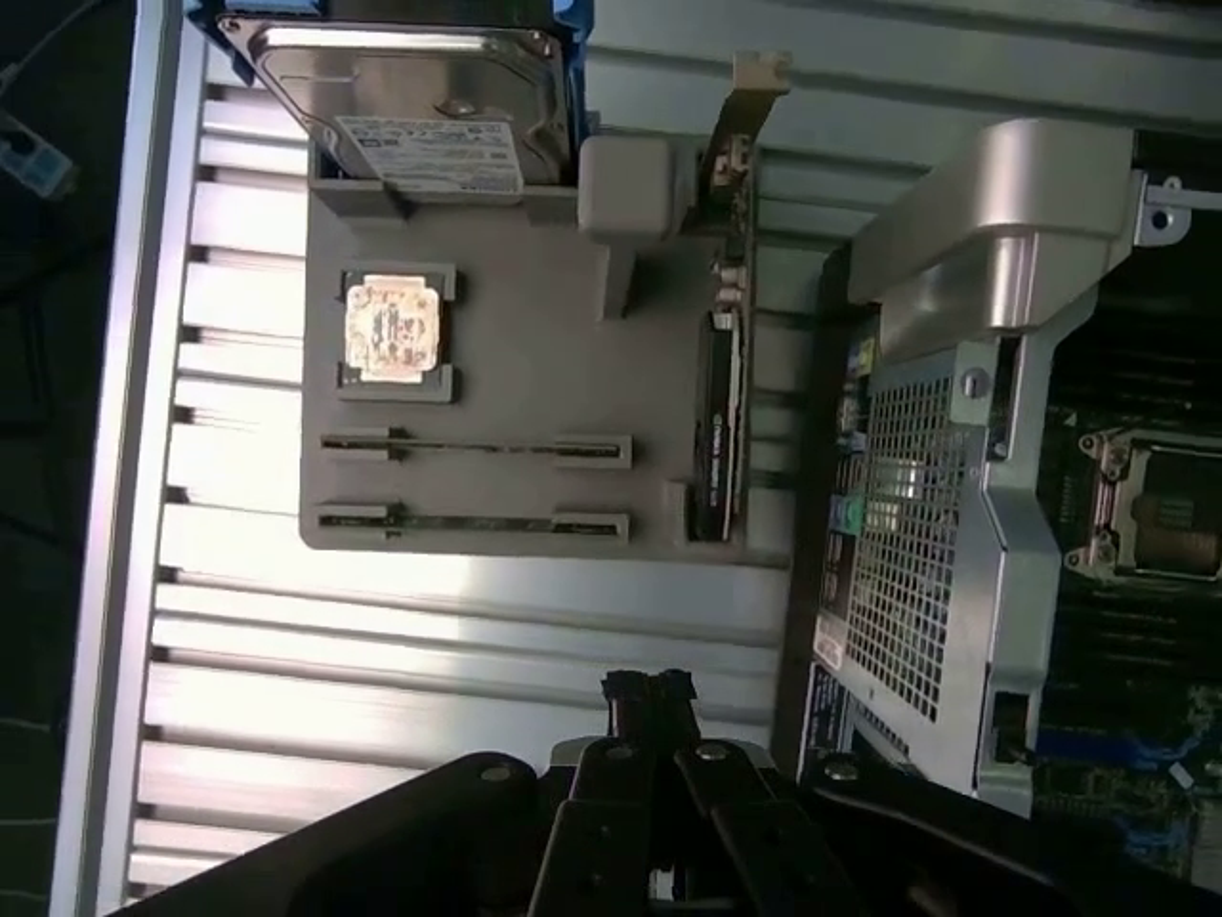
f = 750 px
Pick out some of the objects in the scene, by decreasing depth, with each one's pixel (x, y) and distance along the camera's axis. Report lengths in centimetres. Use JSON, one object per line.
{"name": "gray plastic tray", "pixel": [531, 356], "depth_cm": 36.1}
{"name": "cpu processor", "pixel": [392, 327], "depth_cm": 34.7}
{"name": "silver hard drive", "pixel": [421, 111], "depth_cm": 25.8}

